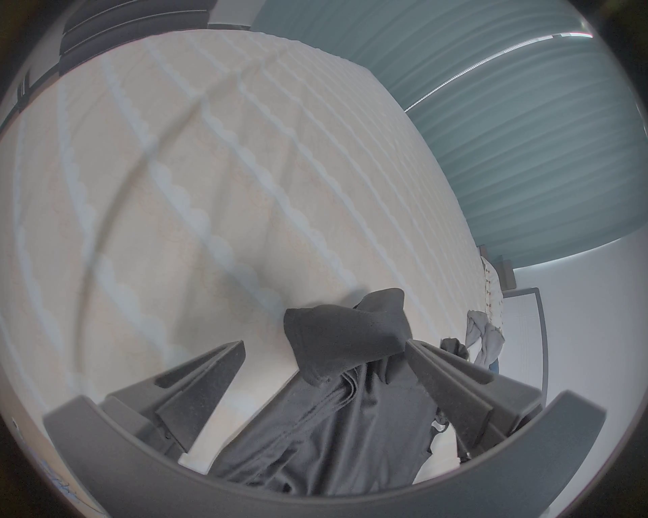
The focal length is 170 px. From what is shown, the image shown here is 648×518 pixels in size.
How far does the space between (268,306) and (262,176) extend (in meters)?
0.122

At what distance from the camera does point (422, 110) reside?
2.821 ft

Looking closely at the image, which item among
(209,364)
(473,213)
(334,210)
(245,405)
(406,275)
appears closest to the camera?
(209,364)

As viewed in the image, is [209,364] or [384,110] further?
[384,110]

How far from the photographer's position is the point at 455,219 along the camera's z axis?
66.9cm

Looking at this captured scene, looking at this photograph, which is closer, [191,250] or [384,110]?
[191,250]

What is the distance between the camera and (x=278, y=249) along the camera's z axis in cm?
15.1

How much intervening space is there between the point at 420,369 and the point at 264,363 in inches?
4.35

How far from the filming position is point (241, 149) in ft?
0.486

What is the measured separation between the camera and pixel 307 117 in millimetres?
219

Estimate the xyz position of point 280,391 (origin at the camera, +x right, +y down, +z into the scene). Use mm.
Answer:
(-35, 110, 120)

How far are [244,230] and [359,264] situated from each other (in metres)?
0.133

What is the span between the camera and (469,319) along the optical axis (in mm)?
489

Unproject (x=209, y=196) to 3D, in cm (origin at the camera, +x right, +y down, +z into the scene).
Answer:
(-9.3, -5.1, 12.3)

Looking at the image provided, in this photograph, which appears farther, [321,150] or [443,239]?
[443,239]

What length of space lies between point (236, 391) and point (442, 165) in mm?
1562

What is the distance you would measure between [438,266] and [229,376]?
0.449 metres

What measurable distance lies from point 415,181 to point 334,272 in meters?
0.406

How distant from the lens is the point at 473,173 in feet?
3.102

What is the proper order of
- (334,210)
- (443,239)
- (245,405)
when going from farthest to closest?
(443,239) → (334,210) → (245,405)

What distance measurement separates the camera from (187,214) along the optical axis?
0.110 meters

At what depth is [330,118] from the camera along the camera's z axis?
0.838ft

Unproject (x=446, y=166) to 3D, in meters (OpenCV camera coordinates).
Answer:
(0.917, -0.685, 1.035)
